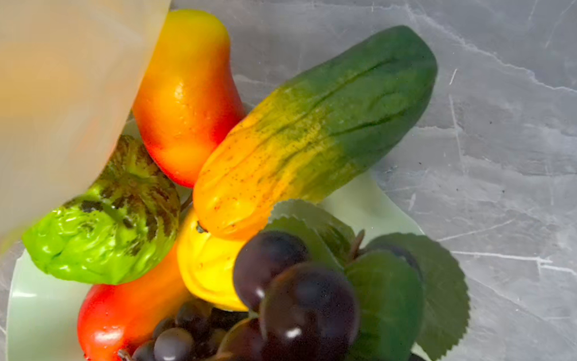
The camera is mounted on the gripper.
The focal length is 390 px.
What's the distance from my viewpoint to the surface at column 138, row 345?
a: 12.2cm
b: 21.4cm

b

Distance between the surface at column 171, row 316 and the surface at column 138, row 345 please
a: 1.1cm
b: 2.1cm
c: 0.3cm
d: 0.6cm

b

Where along the depth axis is the surface at column 495, row 328, counting from the camera?
a: 34.9cm
b: 23.0cm

b

Let me know the depth of the surface at column 422, row 93.
a: 16.6cm
b: 1.8cm
c: 3.8cm
d: 8.0cm

a

Let me know whether the surface at column 418, row 169 is farther from the camera than 20cm.
a: Yes
b: No

a

